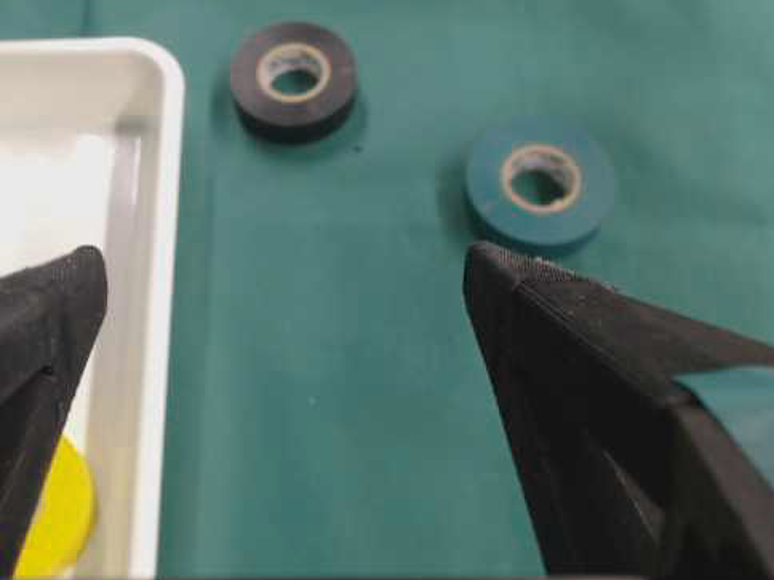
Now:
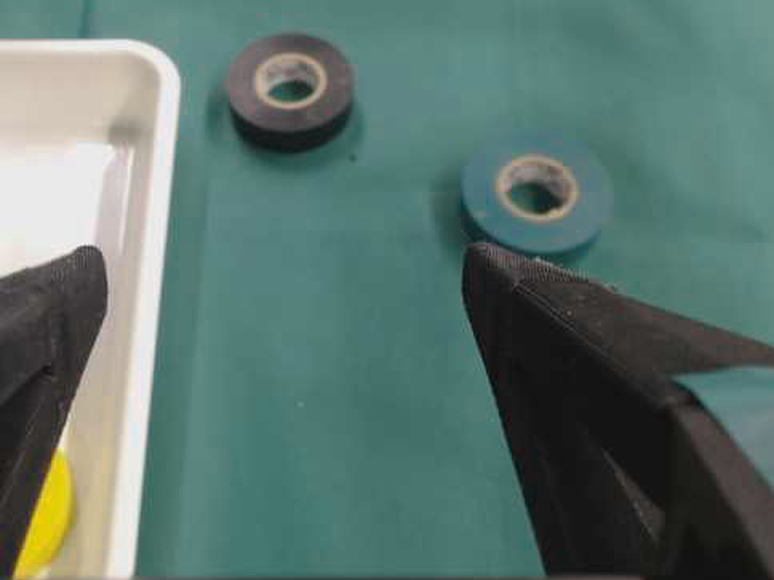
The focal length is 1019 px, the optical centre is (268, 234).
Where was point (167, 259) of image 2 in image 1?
[176, 258]
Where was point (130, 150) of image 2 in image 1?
[136, 150]
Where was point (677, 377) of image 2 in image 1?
on the gripper
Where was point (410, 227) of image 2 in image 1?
[415, 220]
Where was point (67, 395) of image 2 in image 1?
on the gripper
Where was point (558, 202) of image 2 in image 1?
[562, 192]
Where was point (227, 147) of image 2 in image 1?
[233, 142]
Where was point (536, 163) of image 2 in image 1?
[540, 153]
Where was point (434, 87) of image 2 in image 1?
[437, 74]
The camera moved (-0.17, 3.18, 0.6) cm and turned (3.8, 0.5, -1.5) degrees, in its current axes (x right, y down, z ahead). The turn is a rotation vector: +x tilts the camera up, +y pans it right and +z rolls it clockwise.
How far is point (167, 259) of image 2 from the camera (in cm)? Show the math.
Match in image 1: (176, 258)
Lens distortion: small
With the camera's turn undone = (176, 258) rotated by (-3.8, -0.5, 1.5) degrees = (165, 323)
Disparity in y = 323 - 259 = 64 px
Pixels from centre = 323 - 234 = 89 px
Depth = (focal length · move down - pixels from centre · move ahead) / disparity = (1019 · 3.18 - 89 · 0.6) / 64 = (3240.42 - 53.4) / 64 = 3187.02 / 64 = 49.8 cm
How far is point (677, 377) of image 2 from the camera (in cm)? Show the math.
Match in image 1: it moves with the camera, so can't triangulate
Depth by eye ≈ 10.2 cm
